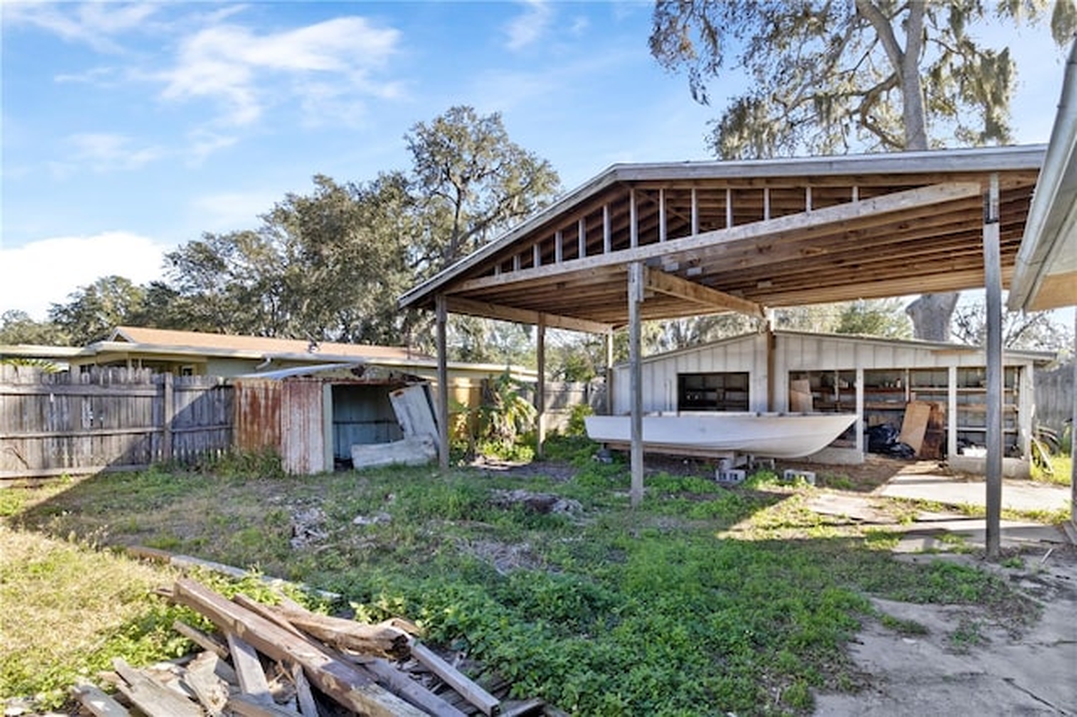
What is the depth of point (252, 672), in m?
2.598
